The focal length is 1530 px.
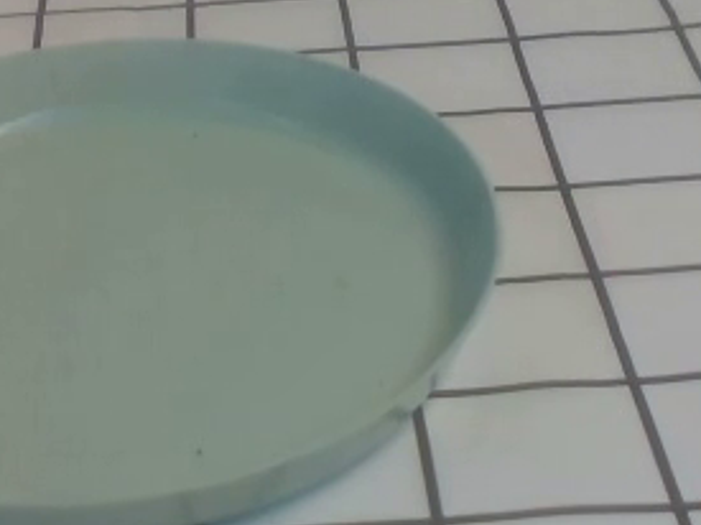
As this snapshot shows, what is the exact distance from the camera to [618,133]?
437mm

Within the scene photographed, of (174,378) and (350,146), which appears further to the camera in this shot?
(350,146)

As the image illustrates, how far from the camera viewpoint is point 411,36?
0.48m

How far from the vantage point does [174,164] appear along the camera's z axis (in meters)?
0.41

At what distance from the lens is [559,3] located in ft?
1.63

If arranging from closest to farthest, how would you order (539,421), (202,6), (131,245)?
(539,421)
(131,245)
(202,6)

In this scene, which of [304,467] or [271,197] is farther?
[271,197]

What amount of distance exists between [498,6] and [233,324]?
18.3 centimetres

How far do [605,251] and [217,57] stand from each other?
0.12 meters

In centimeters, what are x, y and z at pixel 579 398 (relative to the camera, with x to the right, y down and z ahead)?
(5.1, 3.0, 34.5)

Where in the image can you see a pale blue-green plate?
(98, 279)

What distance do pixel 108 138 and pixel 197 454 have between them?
0.13 meters

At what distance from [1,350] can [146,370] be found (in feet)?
0.11

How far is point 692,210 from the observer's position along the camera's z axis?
0.41 metres

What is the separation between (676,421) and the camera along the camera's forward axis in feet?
1.11

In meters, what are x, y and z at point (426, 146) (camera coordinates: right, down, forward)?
(0.019, -0.029, 0.398)

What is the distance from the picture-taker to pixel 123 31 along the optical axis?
18.85 inches

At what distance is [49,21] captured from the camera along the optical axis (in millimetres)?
484
